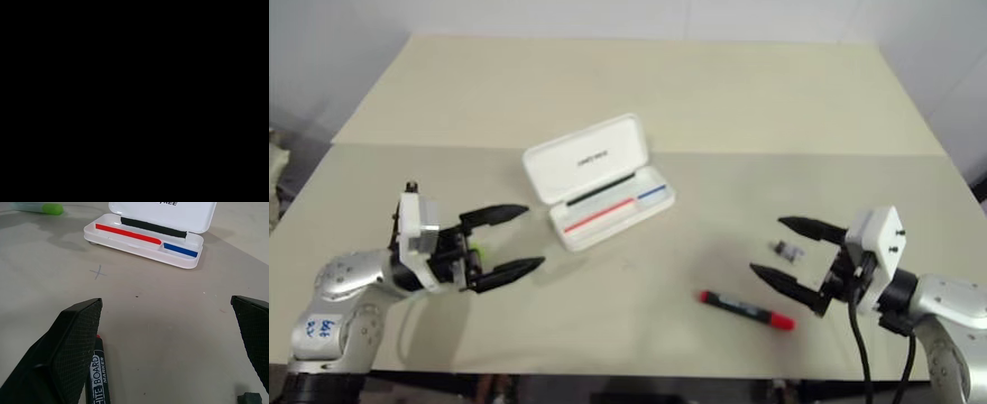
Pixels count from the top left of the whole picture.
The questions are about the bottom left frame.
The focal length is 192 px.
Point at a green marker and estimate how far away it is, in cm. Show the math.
Pixel: (38, 207)
Endpoints: (12, 206), (63, 210)
Span in pixels = sqrt((63 - 12)^2 + (210 - 206)^2) = 51 px
Actual span ≈ 10.9 cm
Distance = focal length * actual span / span in pixels = 192 * 10.9 / 51 = 41.0 cm
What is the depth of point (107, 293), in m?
0.254
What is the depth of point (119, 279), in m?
0.272
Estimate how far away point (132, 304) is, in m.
0.239
